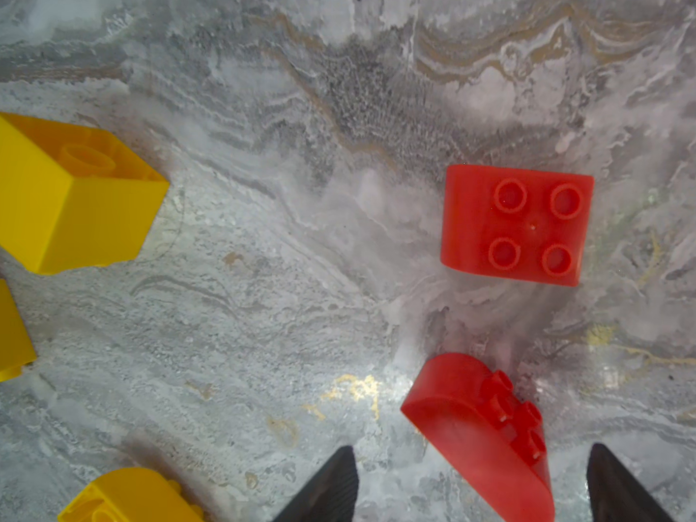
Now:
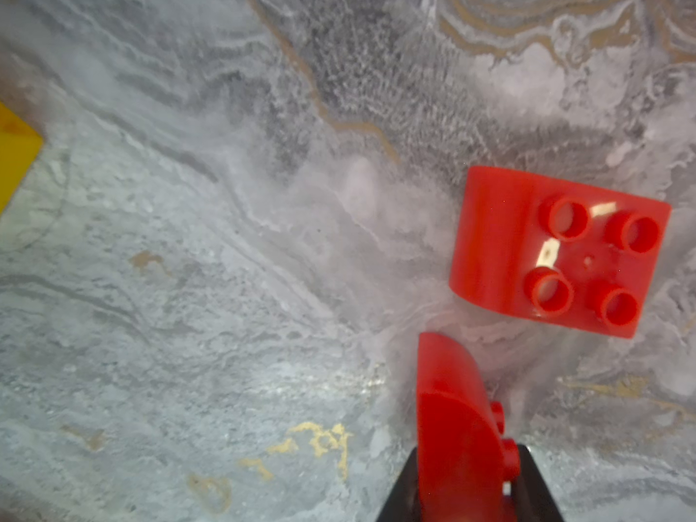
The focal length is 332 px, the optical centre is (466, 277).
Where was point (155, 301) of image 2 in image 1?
[239, 287]
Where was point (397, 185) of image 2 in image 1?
[397, 187]
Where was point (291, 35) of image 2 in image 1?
[316, 89]
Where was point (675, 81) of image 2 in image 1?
[604, 78]
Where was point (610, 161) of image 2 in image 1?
[558, 149]
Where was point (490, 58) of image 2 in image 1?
[456, 83]
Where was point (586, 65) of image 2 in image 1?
[530, 77]
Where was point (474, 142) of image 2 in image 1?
[450, 147]
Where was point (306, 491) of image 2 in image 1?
[349, 430]
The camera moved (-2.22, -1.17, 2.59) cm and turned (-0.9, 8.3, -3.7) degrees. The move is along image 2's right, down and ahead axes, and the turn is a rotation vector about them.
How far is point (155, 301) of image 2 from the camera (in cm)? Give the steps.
Same point in image 1: (239, 287)
Lens distortion: small
With the camera's turn undone = (239, 287) rotated by (0.9, -8.3, 3.7) degrees = (160, 265)
Disparity in y = 265 - 301 = -36 px
Pixels from centre = 265 - 277 = -12 px
Depth = (focal length × move down - pixels from centre × move ahead) / disparity = (332 × (-1.17) - (-12) × 2.59) / (-36) = (-388.44 - (-31.08)) / (-36) = -357.36 / (-36) = 9.9 cm
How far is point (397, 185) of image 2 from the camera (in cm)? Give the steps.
Same point in image 1: (397, 187)
Lens distortion: small
With the camera's turn undone = (397, 187) rotated by (0.9, -8.3, 3.7) degrees = (351, 171)
Disparity in x = 351 - 397 = -46 px
Pixels from centre = 351 - 466 = -115 px
Depth = (focal length × move right - pixels from centre × move ahead) / disparity = (332 × (-2.22) - (-115) × 2.59) / (-46) = (-737.04 - (-297.85)) / (-46) = -439.19 / (-46) = 9.5 cm
